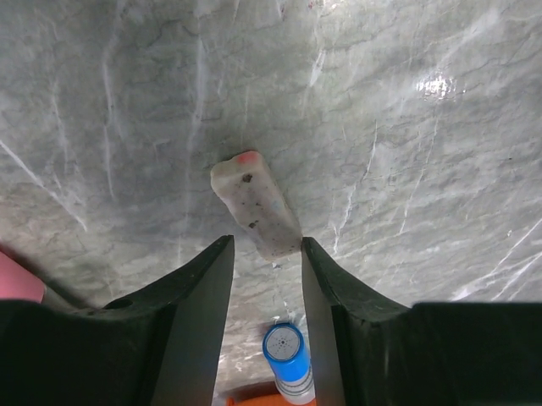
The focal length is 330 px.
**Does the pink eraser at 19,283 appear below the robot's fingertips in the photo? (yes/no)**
yes

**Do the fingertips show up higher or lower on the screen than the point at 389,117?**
lower

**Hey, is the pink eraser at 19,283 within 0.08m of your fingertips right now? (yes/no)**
no

